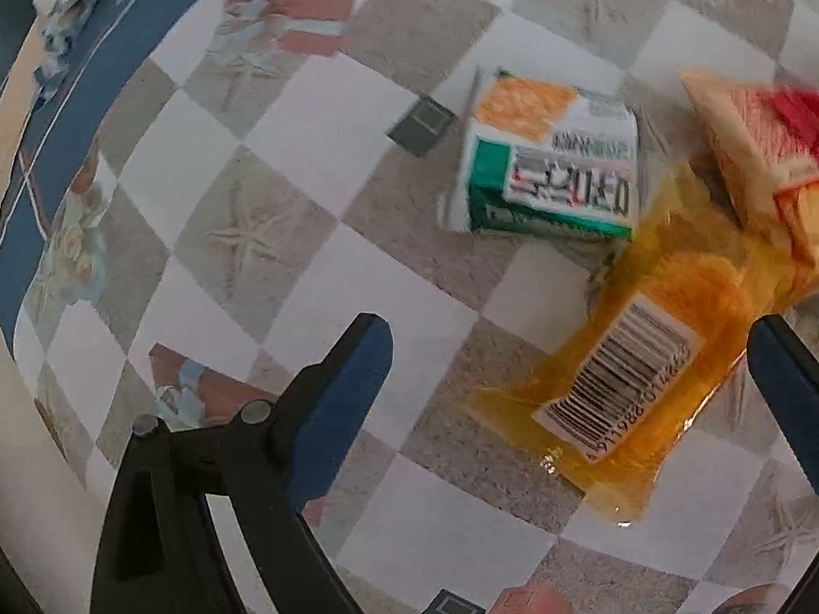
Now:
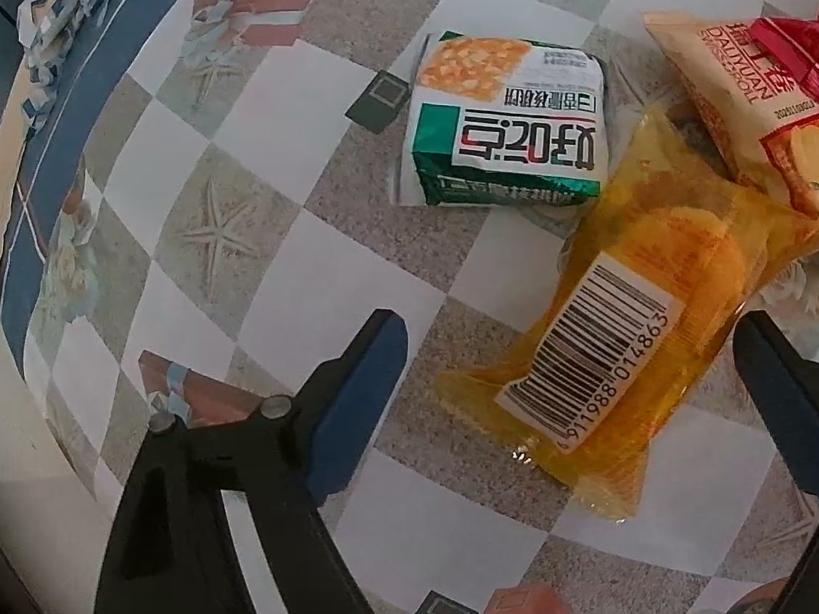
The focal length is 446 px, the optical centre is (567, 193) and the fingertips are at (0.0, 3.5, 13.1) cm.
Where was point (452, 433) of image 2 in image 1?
[476, 442]
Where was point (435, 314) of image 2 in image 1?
[468, 332]
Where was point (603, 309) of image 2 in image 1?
[637, 341]
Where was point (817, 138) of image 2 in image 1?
out of view
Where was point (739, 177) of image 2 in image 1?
[748, 226]
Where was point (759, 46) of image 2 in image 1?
[777, 112]
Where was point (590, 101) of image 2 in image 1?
[628, 151]
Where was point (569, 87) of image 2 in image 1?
[610, 137]
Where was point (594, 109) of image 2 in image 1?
[631, 159]
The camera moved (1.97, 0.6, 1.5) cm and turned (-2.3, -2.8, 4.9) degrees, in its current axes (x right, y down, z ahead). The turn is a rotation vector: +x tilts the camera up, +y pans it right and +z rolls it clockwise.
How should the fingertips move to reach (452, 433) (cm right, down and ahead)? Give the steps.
Match in image 1: (476, 442)
Lens distortion: too large to triangulate
Estimated depth ≈ 12.7 cm
Right of the camera ≈ -3.7 cm
Down from the camera ≈ 7.8 cm
From the fingertips = (right, down, depth) - fingertips = (-3.7, 7.8, 12.7) - (0.0, 3.5, 13.1) = (-3.7, 4.3, -0.4) cm
Is that point where the fingertips would close? no
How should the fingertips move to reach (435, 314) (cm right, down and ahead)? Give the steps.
Match in image 1: (468, 332)
Lens distortion: small
Corrected for the turn = (468, 332) rotated by (2.3, 2.8, -4.9) degrees = (503, 318)
Shift in x = 503 - 435 = 68 px
Pixels from centre = 503 - 567 = -64 px
Depth = (focal length · move right - pixels from centre · move ahead) / shift = (446 · 1.97 - (-64) · 1.5) / 68 = (878.62 - (-96)) / 68 = 974.62 / 68 = 14.3 cm
Right of the camera ≈ -4.5 cm
Down from the camera ≈ 4.1 cm
From the fingertips = (right, down, depth) - fingertips = (-4.5, 4.1, 14.3) - (0.0, 3.5, 13.1) = (-4.5, 0.6, 1.2) cm
Is that point where the fingertips would close? maybe
